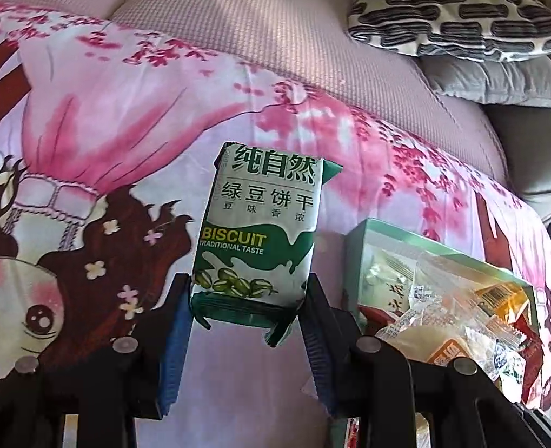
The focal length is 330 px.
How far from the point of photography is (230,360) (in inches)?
7.55

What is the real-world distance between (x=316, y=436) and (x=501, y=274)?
0.270m

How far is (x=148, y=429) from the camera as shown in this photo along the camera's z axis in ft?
0.500

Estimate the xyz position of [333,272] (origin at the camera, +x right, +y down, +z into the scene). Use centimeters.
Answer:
(4.5, 3.8, 25.3)

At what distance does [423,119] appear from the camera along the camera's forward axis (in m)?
0.445

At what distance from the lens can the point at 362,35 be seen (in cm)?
44.9

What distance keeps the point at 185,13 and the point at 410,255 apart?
39.0 centimetres

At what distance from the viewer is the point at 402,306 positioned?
237mm

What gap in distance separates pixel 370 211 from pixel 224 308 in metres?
0.225

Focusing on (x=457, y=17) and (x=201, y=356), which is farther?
(x=457, y=17)

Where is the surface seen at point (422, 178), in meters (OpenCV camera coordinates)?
(0.174, -0.050, 0.361)

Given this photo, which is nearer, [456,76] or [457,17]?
[457,17]

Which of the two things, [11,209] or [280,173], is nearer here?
[280,173]

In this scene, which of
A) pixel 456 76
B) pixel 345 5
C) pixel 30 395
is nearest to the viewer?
pixel 30 395

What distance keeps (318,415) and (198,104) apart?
0.267 metres

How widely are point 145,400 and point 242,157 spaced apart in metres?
0.093

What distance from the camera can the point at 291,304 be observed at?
10.7 centimetres

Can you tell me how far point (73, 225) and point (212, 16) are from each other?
1.083 ft

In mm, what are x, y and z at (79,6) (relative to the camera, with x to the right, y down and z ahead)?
(-260, -292, 318)

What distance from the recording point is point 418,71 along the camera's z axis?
49.0cm

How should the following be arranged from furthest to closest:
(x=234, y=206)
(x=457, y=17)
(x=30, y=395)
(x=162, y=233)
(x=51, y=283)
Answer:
(x=457, y=17)
(x=162, y=233)
(x=51, y=283)
(x=234, y=206)
(x=30, y=395)

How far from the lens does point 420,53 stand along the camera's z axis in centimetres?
46.6

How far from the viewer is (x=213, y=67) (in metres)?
0.306
